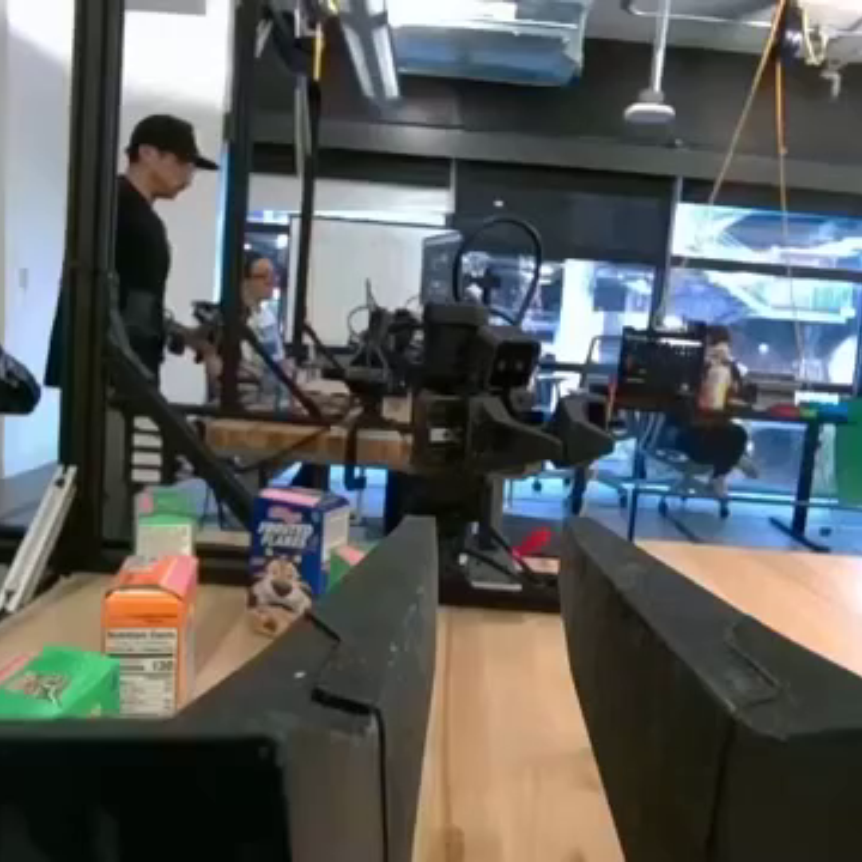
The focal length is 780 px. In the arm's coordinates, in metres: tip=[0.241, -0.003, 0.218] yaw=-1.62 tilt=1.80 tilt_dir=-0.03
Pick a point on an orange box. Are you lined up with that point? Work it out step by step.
Orange box: at (149, 599)
Spot straight below the gripper: below the image
Gap right in the image ≈ -0.155 m
Gap up in the image ≈ 0.292 m
Image right, in the arm's axes = (cos(yaw), sin(yaw)) = (cos(-1.62), sin(-1.62)) = (-0.049, -0.999)
Image up, in the arm's axes = (-sin(yaw), cos(yaw)) = (0.999, -0.049)
Move = gap right × image right + gap up × image up = -0.155 × (-0.049, -0.999) + 0.292 × (0.999, -0.049) = (0.299, 0.141) m
New position = tip + move = (0.241, -0.003) + (0.299, 0.141) = (0.540, 0.138) m
Length of the move = √(0.299² + 0.141²) = 0.331 m
Lined up (within 0.02 m)? 0.331 ≥ 0.02, so no
